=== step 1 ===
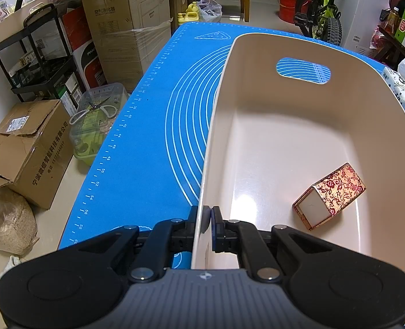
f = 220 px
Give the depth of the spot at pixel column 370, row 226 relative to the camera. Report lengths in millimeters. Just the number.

191

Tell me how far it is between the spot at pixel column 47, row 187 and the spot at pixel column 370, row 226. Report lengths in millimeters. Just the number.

940

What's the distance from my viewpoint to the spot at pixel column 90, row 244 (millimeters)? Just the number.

67

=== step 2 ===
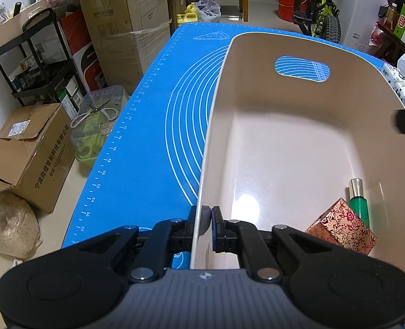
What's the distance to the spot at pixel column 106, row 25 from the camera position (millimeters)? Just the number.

703

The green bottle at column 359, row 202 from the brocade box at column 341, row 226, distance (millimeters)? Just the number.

70

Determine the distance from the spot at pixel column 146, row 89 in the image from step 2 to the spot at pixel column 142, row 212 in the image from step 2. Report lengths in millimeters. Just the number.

223

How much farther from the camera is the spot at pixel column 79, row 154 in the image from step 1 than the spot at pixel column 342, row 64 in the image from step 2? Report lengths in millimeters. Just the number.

510

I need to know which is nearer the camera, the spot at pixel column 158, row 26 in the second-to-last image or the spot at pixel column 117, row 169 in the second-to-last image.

spot at pixel column 117, row 169 in the second-to-last image

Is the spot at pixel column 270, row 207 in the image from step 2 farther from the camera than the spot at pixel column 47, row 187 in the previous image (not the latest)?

no

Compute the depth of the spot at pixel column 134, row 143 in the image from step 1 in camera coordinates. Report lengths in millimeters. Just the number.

282

